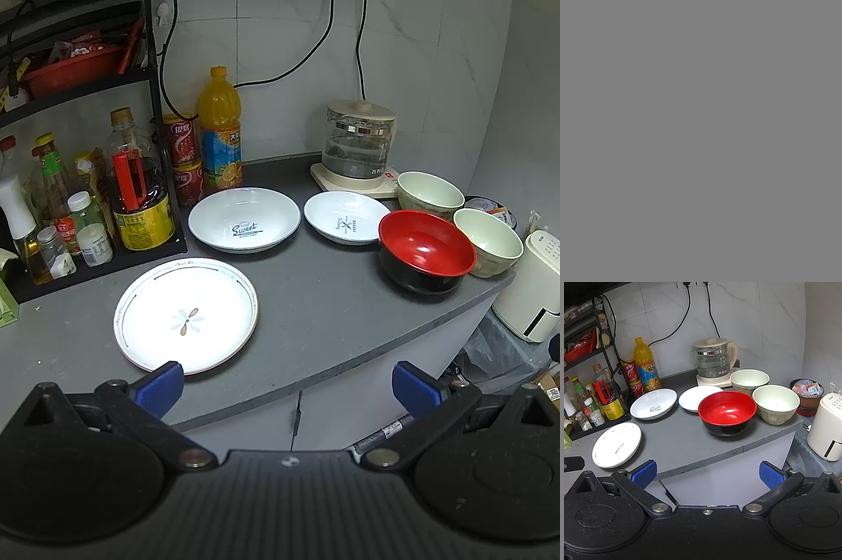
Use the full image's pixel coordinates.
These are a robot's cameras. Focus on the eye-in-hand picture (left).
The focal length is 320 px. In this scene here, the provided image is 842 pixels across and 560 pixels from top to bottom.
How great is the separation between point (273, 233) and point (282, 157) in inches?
10.60

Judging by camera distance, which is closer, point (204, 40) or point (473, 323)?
point (204, 40)

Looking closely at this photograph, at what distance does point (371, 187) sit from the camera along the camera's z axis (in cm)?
66.9

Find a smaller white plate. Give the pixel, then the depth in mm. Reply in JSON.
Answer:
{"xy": [345, 218], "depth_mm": 621}

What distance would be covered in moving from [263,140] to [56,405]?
0.714 m

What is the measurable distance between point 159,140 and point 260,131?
0.305 meters

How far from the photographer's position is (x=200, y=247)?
554 millimetres

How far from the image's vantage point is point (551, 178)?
0.759 meters

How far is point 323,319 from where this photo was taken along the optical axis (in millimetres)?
445

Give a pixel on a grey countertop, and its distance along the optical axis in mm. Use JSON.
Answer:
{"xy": [318, 311], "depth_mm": 455}

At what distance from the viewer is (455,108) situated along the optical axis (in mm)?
829

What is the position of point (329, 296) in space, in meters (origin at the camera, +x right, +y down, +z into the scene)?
(0.075, 0.024, 0.476)

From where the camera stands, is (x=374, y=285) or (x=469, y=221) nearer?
(x=374, y=285)

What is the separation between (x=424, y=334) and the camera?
47.7cm

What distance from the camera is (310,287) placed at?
0.490m

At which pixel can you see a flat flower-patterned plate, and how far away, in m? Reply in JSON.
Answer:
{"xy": [187, 314], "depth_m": 0.437}

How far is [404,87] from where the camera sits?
71.7cm

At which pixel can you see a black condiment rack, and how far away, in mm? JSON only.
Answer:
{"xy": [101, 262], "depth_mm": 495}

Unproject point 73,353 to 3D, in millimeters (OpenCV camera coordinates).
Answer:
(-299, 104, 385)

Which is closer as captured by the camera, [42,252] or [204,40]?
[42,252]

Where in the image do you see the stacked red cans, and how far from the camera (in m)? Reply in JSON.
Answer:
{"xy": [182, 156], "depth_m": 0.572}

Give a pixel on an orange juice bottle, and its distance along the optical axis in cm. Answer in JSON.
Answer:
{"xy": [220, 129], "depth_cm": 54.4}

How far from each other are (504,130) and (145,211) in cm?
120.2
